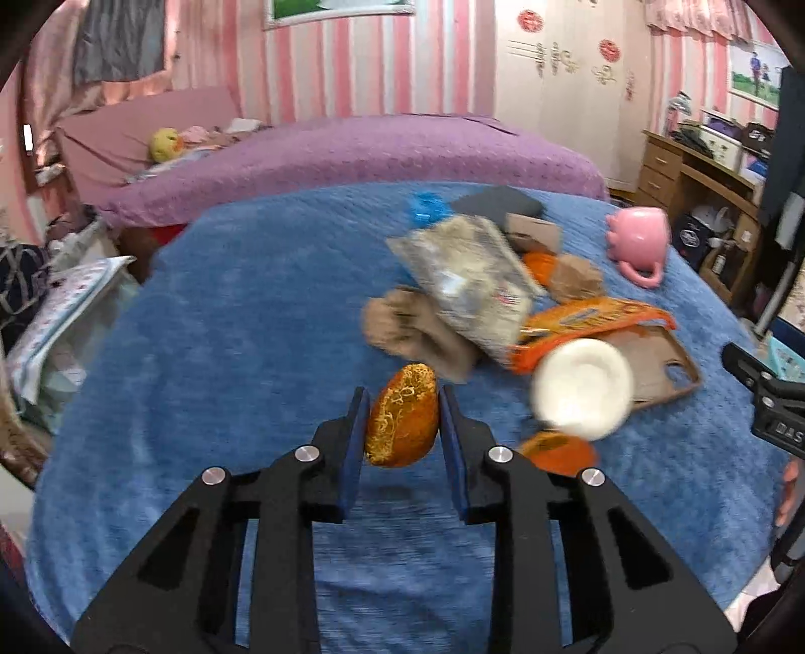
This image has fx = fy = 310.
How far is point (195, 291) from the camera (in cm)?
25.0
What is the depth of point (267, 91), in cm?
206.9
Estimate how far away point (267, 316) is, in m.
0.229
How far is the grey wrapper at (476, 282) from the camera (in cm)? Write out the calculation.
Real size ≈ 9.7 cm
Endpoints: (433, 224), (518, 338)
Size in pixels = √((518 - 433)² + (338 - 224)²) = 142 px
Distance from the camera = focal length · real size / size in pixels = 310 · 9.7 / 142 = 21.2 cm
